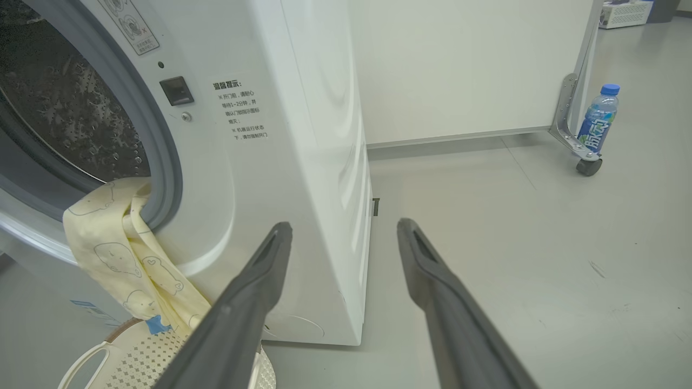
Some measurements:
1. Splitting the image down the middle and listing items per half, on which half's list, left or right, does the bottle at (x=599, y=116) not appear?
left
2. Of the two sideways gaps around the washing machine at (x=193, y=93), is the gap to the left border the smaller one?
yes
